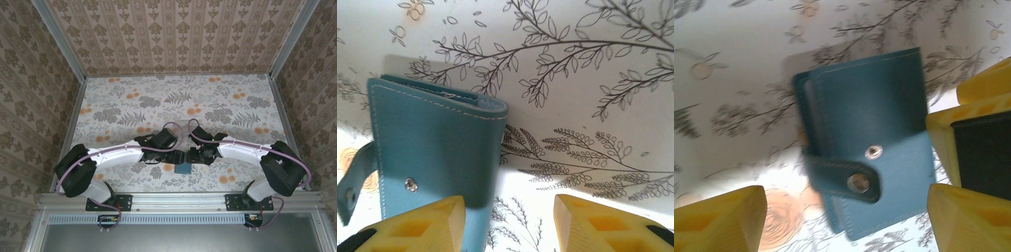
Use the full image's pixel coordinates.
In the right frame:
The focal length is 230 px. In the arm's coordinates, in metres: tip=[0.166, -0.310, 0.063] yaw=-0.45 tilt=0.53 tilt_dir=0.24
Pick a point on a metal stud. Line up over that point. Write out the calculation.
Metal stud: at (873, 152)
Where the gripper would land: (829, 176)
Gap right in the picture ≈ 0.030 m
Gap up in the picture ≈ 0.005 m
Picture right, in the arm's axes = (cos(yaw), sin(yaw)) = (cos(-0.45), sin(-0.45)) = (0.900, -0.435)
Picture up, in the arm's axes = (-sin(yaw), cos(yaw)) = (0.435, 0.900)
Move = gap right × picture right + gap up × picture up = 0.030 × (0.900, -0.435) + 0.005 × (0.435, 0.900) = (0.029, -0.009) m
New position = tip + move = (0.166, -0.310) + (0.029, -0.009) = (0.195, -0.319) m
Length of the move = √(0.029² + (-0.009)²) = 0.030 m
Lined up already (within 0.02 m)? 0.030 ≥ 0.02, so no
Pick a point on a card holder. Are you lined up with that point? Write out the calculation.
Card holder: at (870, 140)
Where the gripper would land: (829, 176)
Gap right in the picture ≈ 0.027 m
Gap up in the picture ≈ 0.013 m
Picture right, in the arm's axes = (cos(yaw), sin(yaw)) = (cos(-0.45), sin(-0.45)) = (0.900, -0.435)
Picture up, in the arm's axes = (-sin(yaw), cos(yaw)) = (0.435, 0.900)
Move = gap right × picture right + gap up × picture up = 0.027 × (0.900, -0.435) + 0.013 × (0.435, 0.900) = (0.030, 0.000) m
New position = tip + move = (0.166, -0.310) + (0.030, 0.000) = (0.196, -0.310) m
Length of the move = √(0.030² + 0.000²) = 0.030 m
Lined up (within 0.02 m)? 0.030 ≥ 0.02, so no
